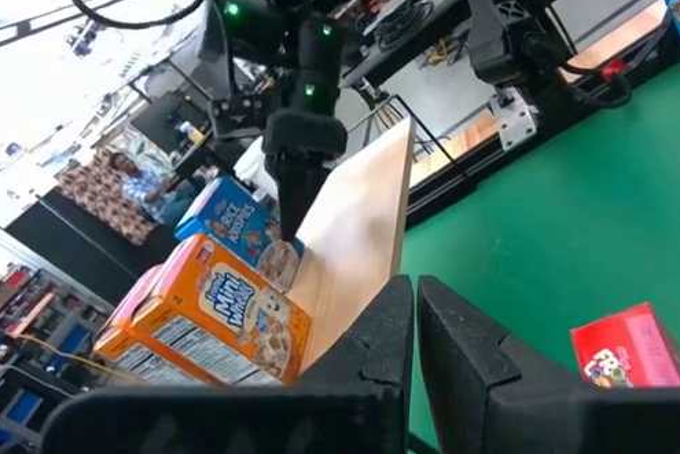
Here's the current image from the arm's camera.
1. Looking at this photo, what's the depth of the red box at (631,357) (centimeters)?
20.6
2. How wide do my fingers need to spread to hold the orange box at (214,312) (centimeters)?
8.0
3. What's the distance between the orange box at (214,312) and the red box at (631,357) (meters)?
0.256
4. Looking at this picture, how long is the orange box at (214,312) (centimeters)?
12.4
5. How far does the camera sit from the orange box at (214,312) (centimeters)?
31.3
